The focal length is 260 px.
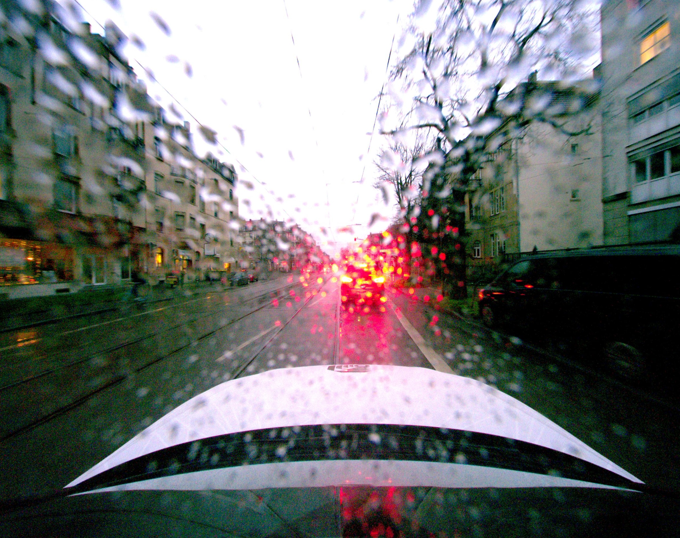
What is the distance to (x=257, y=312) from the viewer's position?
9118 mm

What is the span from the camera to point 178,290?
2008 cm

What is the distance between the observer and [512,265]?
581 centimetres

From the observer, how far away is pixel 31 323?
8.50 m

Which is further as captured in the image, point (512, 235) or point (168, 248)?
point (168, 248)

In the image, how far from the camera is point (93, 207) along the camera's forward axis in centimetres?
1838

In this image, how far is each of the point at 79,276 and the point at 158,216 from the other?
9371mm

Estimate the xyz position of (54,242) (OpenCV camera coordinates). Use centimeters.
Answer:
(-1711, -159, 1579)

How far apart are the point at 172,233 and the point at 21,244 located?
12.3 metres

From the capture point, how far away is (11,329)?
784cm

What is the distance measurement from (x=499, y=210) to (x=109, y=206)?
32.3 metres

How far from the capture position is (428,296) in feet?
43.1

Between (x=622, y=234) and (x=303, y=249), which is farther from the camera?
(x=303, y=249)

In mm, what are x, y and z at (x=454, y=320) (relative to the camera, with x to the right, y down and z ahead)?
(3420, 1514, 7627)

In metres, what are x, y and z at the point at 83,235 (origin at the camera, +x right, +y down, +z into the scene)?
(-17.13, -2.21, 17.57)

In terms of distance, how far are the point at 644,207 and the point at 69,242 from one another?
3212 cm

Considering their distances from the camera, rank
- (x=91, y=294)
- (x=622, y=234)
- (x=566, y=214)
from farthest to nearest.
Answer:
(x=566, y=214)
(x=91, y=294)
(x=622, y=234)

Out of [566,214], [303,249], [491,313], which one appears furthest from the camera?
[303,249]

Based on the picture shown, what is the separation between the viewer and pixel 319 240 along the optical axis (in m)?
52.6

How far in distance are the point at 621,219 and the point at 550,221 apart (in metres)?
8.86

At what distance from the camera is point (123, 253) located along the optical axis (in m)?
20.0

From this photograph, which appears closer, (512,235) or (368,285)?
(368,285)

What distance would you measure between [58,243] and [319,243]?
128ft
